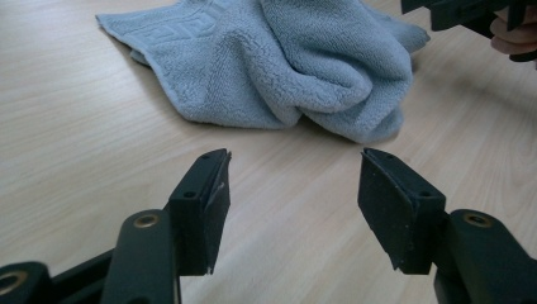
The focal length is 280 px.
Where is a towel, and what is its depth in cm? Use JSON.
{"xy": [279, 62], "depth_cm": 18.7}
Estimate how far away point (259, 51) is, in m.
0.185
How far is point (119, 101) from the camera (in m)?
0.209
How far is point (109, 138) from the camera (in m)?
0.186
